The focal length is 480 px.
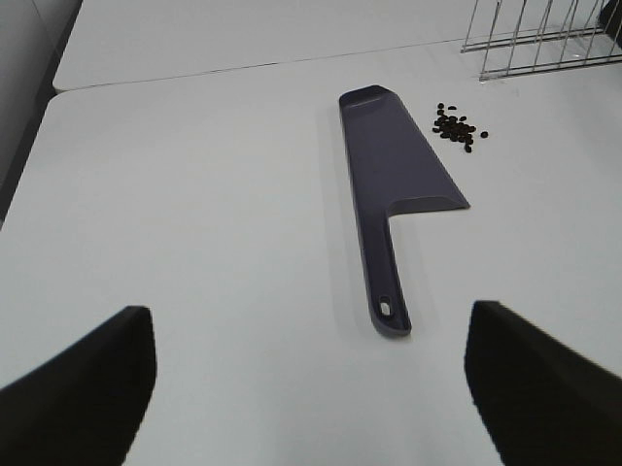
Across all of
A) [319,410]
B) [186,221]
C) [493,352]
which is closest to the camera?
[493,352]

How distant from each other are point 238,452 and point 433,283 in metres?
0.209

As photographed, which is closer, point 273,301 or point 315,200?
point 273,301

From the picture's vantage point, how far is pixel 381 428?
34.3cm

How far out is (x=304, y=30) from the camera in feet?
2.445

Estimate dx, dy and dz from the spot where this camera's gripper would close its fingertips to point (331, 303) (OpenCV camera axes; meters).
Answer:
(0.020, 0.048, 0.295)

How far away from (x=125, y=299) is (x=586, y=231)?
1.407 ft

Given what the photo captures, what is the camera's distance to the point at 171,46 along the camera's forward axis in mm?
737

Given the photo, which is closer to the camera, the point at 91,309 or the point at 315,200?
the point at 91,309

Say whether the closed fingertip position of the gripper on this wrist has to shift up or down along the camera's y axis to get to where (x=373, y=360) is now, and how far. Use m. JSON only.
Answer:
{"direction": "down", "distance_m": 0.085}

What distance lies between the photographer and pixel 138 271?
1.484ft

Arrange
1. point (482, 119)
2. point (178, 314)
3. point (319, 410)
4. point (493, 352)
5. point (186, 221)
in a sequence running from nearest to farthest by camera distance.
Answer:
point (493, 352)
point (319, 410)
point (178, 314)
point (186, 221)
point (482, 119)

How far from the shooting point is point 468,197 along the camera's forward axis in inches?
19.30

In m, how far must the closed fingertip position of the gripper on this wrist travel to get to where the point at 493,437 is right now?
0.047

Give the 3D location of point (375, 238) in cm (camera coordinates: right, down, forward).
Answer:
(6.3, 2.5, 45.6)

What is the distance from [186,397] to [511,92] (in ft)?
1.676

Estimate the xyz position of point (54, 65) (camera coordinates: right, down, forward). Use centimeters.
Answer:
(-45.7, -26.3, 86.9)

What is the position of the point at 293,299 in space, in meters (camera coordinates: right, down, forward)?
(-0.014, 0.077, 0.421)

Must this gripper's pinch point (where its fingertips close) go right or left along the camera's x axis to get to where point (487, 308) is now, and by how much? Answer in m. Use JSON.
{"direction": "right", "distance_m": 0.041}

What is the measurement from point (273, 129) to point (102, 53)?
33.8 cm

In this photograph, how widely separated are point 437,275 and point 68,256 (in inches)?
13.82

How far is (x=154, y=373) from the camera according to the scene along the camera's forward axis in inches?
4.72

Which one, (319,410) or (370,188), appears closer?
(319,410)

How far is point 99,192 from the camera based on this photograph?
52.6 cm

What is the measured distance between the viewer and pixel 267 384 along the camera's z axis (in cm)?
37.1

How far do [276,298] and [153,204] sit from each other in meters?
0.182

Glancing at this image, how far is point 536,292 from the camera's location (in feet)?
1.353
